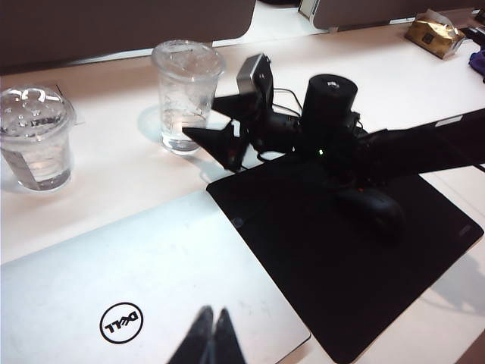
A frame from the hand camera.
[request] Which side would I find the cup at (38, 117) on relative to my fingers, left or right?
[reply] left
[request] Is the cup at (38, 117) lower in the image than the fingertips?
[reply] no
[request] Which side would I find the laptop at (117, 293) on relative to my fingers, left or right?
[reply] left
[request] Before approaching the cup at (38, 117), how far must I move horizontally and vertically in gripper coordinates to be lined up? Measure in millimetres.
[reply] left by 224 mm, down by 42 mm
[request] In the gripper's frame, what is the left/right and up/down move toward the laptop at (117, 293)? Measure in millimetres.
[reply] left by 130 mm, down by 195 mm
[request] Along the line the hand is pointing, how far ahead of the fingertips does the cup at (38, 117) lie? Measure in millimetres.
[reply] 298 mm
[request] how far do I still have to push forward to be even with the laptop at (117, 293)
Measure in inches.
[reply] 7.6 in
